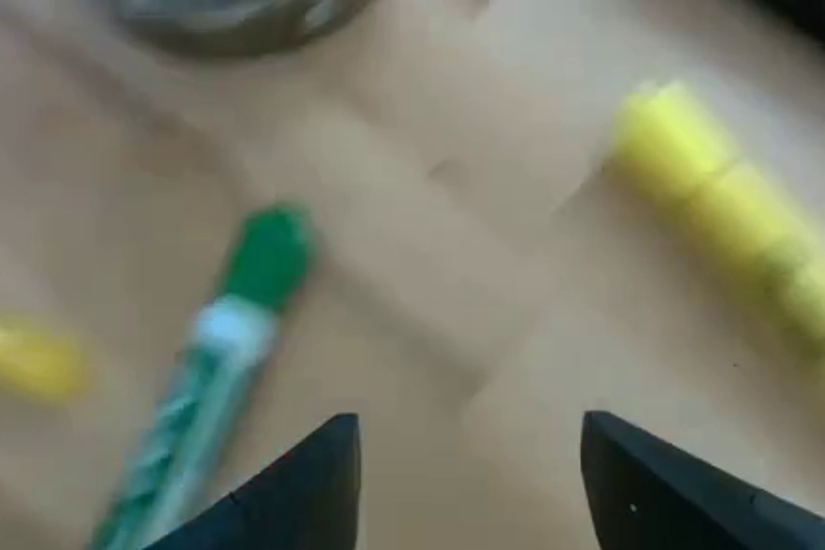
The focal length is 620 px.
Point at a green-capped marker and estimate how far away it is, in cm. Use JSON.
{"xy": [190, 438], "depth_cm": 13.9}
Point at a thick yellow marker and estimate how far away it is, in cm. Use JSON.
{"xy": [810, 304], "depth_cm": 14.0}
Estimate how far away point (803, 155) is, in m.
0.162
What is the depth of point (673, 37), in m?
0.171
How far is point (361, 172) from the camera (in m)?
0.167
